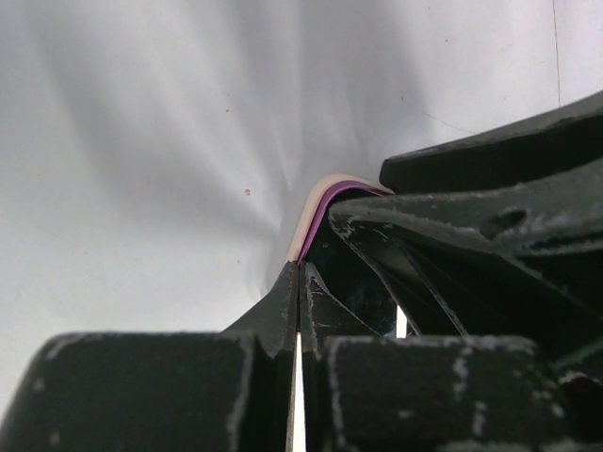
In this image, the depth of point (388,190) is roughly 6.0 inches.
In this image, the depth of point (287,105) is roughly 5.7 inches.
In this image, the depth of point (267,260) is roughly 6.3 inches.
